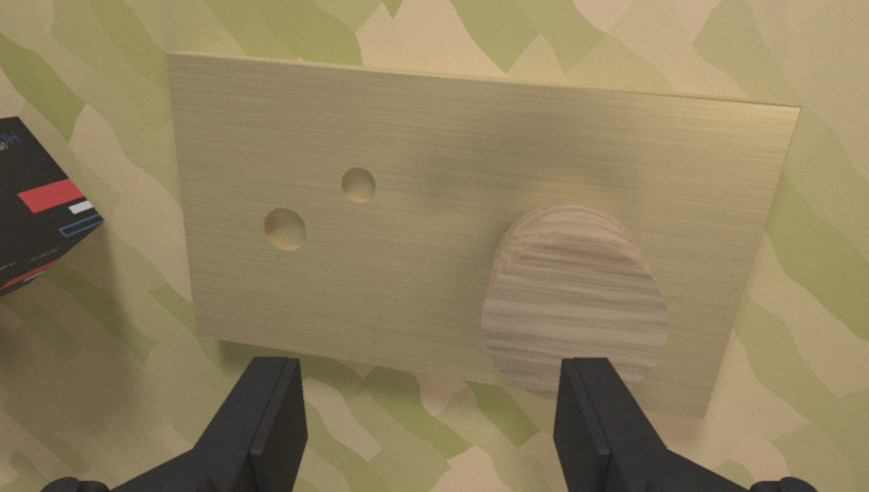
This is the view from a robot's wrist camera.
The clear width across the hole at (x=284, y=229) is 15 millimetres.
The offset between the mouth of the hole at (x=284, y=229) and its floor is 4 millimetres.
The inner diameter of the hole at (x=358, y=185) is 11 millimetres.
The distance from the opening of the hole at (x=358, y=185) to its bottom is 4 millimetres.
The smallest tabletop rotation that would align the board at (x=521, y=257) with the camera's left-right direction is 4°.
